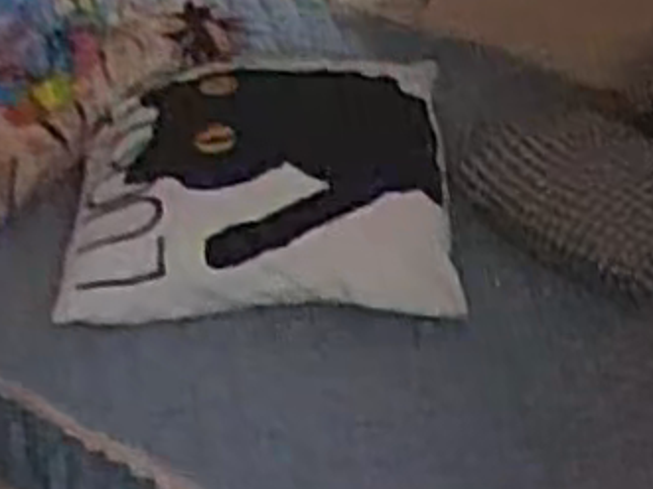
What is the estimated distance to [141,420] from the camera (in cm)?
123.2

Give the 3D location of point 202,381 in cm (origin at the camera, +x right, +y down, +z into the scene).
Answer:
(-11.3, 12.5, 123.6)

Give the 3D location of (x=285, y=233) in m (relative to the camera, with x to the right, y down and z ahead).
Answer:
(-0.038, -0.010, 1.246)

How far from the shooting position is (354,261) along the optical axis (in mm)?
1257

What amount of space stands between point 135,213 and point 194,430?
0.206 metres

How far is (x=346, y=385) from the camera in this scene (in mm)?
1234

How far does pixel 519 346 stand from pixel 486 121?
0.861ft

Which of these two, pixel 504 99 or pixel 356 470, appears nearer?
pixel 356 470

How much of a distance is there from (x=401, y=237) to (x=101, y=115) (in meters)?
0.320

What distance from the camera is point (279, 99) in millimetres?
1423

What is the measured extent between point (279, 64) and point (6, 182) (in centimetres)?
30.4

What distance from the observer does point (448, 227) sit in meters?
1.271

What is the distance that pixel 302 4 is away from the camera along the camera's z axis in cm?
168.2

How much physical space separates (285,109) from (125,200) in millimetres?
236

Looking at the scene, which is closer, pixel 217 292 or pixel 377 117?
pixel 217 292

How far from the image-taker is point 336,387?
1233mm

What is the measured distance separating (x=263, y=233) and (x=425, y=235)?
149 mm

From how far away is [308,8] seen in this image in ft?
5.488

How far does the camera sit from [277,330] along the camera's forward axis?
124.6cm

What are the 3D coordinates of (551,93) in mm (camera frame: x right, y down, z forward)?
(228, -153, 1385)
